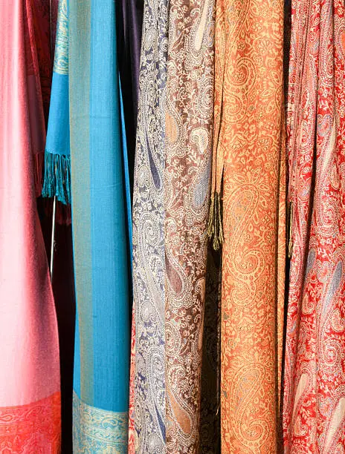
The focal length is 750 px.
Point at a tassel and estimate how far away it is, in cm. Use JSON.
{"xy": [215, 222], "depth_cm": 121.8}
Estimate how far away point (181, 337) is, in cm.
120.1
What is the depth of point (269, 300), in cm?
118.9
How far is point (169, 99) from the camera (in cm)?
122.4
